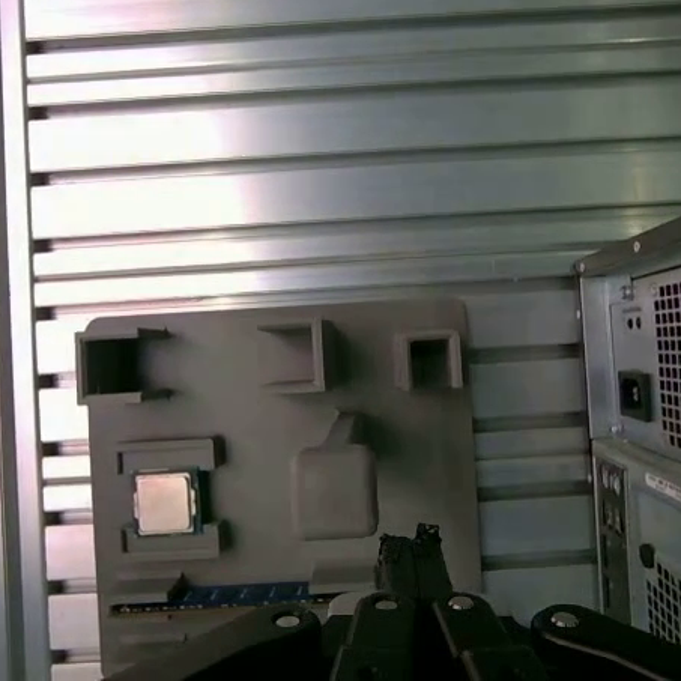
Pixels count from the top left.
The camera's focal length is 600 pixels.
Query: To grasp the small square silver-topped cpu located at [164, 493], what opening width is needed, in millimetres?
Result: Something like 34 millimetres.
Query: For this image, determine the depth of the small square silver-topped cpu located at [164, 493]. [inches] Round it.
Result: Approximately 13 inches.
